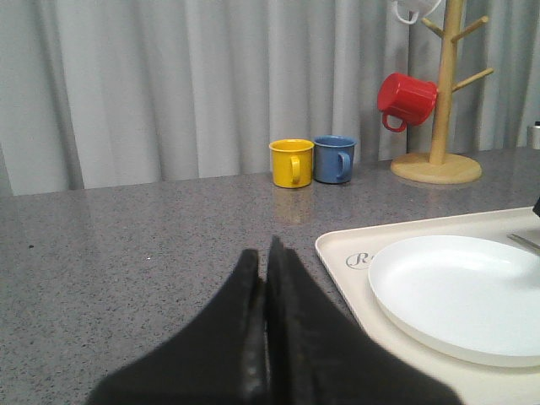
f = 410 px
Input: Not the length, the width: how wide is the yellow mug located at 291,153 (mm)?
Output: 65
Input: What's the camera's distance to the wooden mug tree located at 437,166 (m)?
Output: 0.732
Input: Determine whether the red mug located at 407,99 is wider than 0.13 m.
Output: No.
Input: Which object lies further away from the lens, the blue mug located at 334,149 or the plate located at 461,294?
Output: blue mug
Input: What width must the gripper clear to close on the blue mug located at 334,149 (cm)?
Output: 6.6
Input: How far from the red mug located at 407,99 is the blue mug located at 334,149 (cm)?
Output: 13.9
